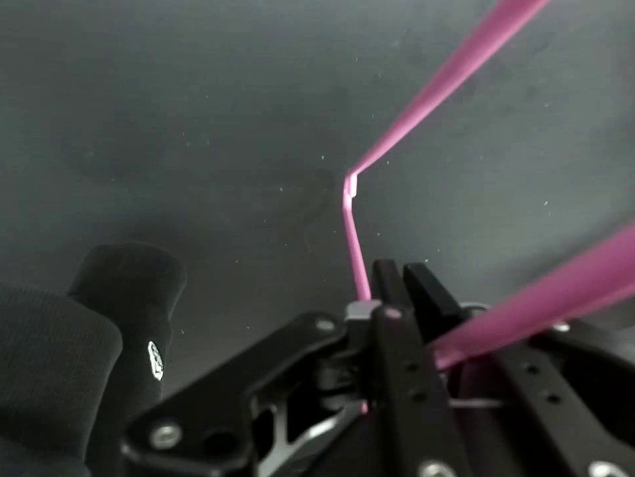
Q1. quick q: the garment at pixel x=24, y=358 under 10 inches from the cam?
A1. Yes.

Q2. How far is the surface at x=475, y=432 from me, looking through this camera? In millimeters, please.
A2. 89 millimeters.

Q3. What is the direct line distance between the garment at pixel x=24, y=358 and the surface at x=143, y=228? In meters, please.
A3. 0.256 meters.

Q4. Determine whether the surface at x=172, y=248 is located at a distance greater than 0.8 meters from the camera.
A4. No.

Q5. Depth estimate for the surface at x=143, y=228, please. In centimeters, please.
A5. 42.9 centimeters.

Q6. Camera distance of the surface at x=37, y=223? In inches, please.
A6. 16.4 inches.

